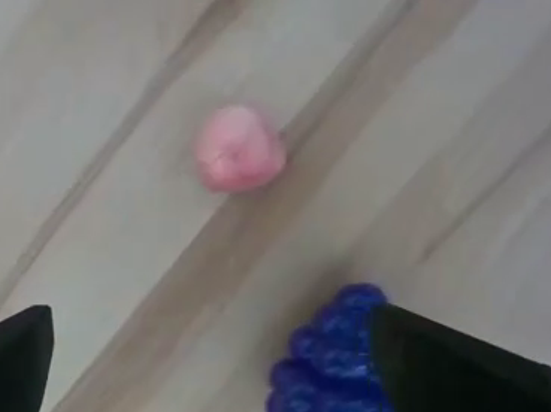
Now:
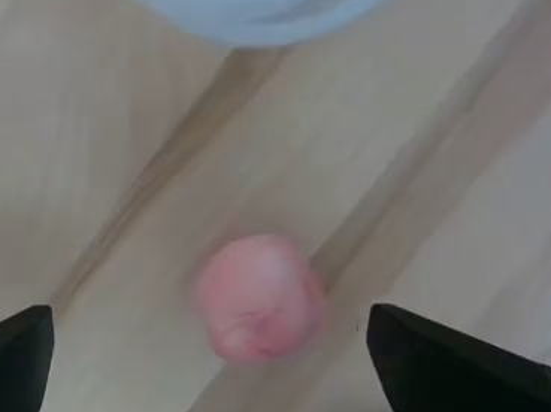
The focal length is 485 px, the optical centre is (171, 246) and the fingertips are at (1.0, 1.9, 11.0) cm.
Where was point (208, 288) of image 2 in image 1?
[203, 138]
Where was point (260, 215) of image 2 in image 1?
[249, 91]
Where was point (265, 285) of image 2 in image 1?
[238, 127]
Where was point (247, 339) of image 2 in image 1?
[227, 165]
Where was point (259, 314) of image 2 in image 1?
[233, 148]
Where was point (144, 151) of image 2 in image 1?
[163, 50]
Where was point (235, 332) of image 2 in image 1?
[218, 161]
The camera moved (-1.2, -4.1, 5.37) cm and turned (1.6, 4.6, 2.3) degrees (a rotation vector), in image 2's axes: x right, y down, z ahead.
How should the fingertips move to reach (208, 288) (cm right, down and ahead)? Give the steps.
In image 1: (203, 138)
Lens distortion: small
Corrected for the turn = (203, 138) rotated by (-1.6, -4.6, -2.3) degrees = (160, 152)
Disparity in y = 152 − 288 = -136 px
Pixels from centre = 152 − 246 = -94 px
Depth = (focal length × move down − pixels from centre × move ahead) / disparity = (485 × (-4.1) − (-94) × 5.37) / (-136) = (-1988.5 − (-504.78)) / (-136) = -1483.72 / (-136) = 10.9 cm
Right of the camera = (x − centre x) × depth / focal length = (208 − 171) × 10.9 / 485 = 0.8 cm
Down from the camera = (y − centre y) × depth / focal length = (288 − 246) × 10.9 / 485 = 0.9 cm
From the fingertips = (right, down, depth) − fingertips = (0.8, 0.9, 10.9) − (1.0, 1.9, 11.0) = (-0.2, -1.0, -0.1) cm
Between the fingers? yes
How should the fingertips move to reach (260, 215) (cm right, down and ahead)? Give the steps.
In image 1: (249, 91)
Lens distortion: small
Corrected for the turn = (249, 91) rotated by (-1.6, -4.6, -2.3) degrees = (203, 105)
Disparity in y = 105 − 215 = -110 px
Pixels from centre = 105 − 246 = -141 px
Depth = (focal length × move down − pixels from centre × move ahead) / disparity = (485 × (-4.1) − (-141) × 5.37) / (-110) = (-1988.5 − (-757.17)) / (-110) = -1231.33 / (-110) = 11.2 cm
Right of the camera = (x − centre x) × depth / focal length = (260 − 171) × 11.2 / 485 = 2.1 cm
Down from the camera = (y − centre y) × depth / focal length = (215 − 246) × 11.2 / 485 = -0.7 cm
From the fingertips = (right, down, depth) − fingertips = (2.1, -0.7, 11.2) − (1.0, 1.9, 11.0) = (1.1, -2.6, 0.2) cm
Between the fingers? no
